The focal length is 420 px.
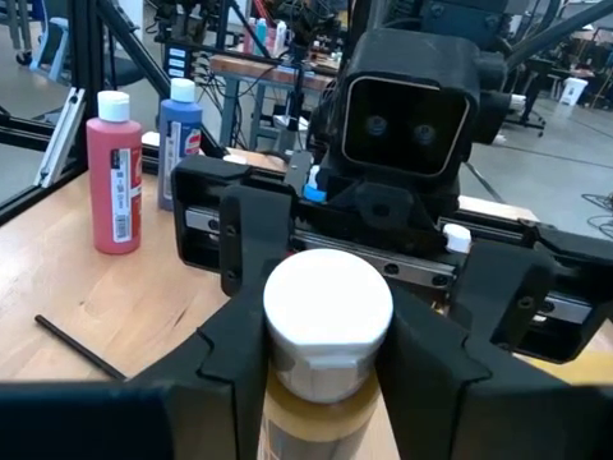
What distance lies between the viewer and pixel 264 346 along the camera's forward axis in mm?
85

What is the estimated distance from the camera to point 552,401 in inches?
1.77

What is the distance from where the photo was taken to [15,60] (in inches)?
159.56

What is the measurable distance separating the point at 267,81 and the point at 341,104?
1716 mm

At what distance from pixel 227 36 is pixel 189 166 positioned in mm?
1982

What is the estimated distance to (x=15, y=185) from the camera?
6.947 ft

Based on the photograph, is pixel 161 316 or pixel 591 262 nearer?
pixel 591 262

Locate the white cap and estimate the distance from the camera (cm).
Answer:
[327,304], 8.7 cm

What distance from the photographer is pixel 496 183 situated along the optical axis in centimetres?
351.1

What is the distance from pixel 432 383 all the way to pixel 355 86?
10.6cm

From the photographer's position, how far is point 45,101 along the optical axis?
3229mm

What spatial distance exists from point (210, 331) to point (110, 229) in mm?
386

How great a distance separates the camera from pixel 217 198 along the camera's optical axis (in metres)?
0.18

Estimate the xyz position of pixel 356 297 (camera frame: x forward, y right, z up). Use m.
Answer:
(0.089, 0.011, -0.014)

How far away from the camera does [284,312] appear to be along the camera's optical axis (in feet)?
0.28

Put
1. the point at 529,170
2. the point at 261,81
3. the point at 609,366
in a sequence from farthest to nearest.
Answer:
the point at 529,170, the point at 261,81, the point at 609,366

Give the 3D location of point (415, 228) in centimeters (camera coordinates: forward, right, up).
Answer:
(17.0, 4.4, 0.1)

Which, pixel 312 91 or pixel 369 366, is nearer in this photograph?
pixel 369 366
